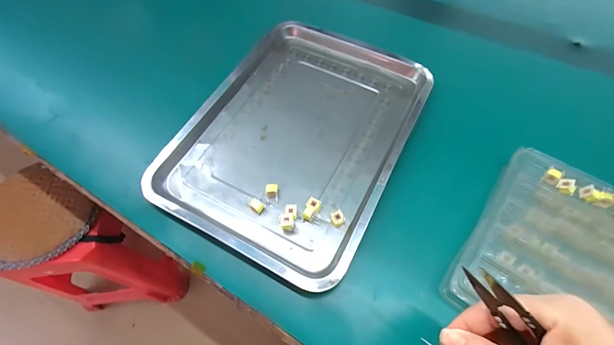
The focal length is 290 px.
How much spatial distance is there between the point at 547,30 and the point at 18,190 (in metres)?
1.148

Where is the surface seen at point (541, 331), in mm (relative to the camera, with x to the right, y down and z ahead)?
(136, 92, 169)

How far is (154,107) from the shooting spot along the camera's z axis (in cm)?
55.2

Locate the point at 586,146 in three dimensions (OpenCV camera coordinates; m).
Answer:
(0.505, -0.046, 0.524)

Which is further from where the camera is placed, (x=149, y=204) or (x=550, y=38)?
(x=550, y=38)

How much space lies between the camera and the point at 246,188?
39.5 cm

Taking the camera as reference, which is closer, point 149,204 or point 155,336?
point 149,204

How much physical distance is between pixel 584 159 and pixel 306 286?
1.878 feet

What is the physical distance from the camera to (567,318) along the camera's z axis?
162mm

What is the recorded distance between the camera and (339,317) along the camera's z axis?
0.318 meters

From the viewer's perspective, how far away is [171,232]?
361mm

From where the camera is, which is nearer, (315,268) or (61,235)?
(315,268)

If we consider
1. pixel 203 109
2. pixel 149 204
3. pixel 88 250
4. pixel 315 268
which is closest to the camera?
pixel 315 268

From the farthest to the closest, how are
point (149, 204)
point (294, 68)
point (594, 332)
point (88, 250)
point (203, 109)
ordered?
point (88, 250) > point (294, 68) > point (203, 109) > point (149, 204) > point (594, 332)

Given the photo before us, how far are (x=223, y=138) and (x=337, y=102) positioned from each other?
7.26 inches

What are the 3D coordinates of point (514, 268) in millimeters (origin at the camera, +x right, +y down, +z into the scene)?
(226, 105, 317)

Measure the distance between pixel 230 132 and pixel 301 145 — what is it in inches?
4.29

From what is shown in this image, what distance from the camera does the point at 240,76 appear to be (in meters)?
0.468

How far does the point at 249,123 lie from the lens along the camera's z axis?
442 mm

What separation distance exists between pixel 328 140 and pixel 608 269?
34.8 cm

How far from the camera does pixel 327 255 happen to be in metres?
0.343

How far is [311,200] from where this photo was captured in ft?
1.209

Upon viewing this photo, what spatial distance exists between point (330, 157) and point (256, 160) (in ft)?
0.343
